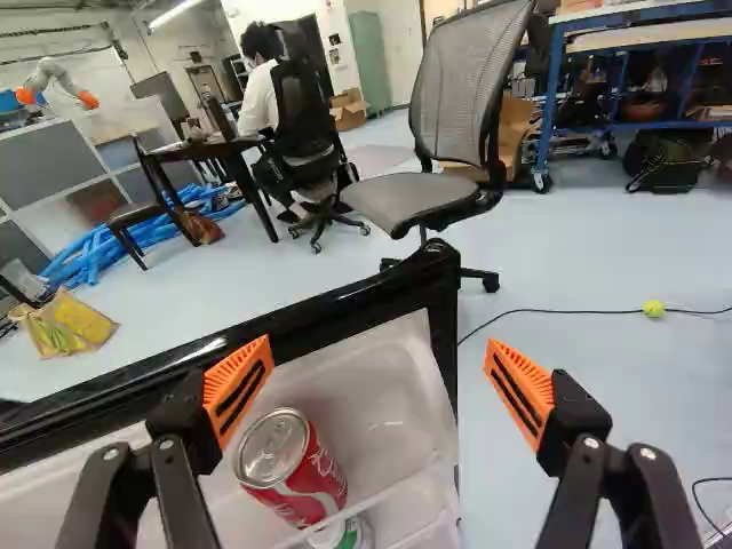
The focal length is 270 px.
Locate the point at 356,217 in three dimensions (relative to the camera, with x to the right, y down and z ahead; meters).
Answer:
(-0.171, -0.546, 2.206)

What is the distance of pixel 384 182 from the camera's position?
44.32 inches

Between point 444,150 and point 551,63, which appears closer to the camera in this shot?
point 444,150

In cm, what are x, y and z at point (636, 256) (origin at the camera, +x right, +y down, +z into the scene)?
(123.2, -13.7, 127.8)

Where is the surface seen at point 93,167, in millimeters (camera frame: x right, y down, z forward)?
(-2674, -1111, 2488)

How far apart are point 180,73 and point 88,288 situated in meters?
7.391

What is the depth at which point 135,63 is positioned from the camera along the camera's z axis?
589.0 centimetres

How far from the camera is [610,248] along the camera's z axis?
1359 mm

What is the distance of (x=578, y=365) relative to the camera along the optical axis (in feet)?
3.051

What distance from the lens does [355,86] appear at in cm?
560.6

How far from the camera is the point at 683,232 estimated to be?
134.0 cm

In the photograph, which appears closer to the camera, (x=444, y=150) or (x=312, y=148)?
(x=444, y=150)

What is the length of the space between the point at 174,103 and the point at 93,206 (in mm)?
5272

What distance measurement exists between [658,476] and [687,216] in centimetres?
211.7

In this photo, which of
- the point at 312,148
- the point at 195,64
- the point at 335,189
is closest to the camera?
the point at 312,148

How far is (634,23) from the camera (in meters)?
1.440

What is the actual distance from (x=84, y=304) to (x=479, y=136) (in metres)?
2.170

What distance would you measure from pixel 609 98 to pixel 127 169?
4108 mm

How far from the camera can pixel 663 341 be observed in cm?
93.0

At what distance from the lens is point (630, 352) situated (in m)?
0.927

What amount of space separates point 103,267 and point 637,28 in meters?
4.113

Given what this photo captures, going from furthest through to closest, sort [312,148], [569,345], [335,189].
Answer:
1. [335,189]
2. [312,148]
3. [569,345]

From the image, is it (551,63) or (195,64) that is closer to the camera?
(551,63)
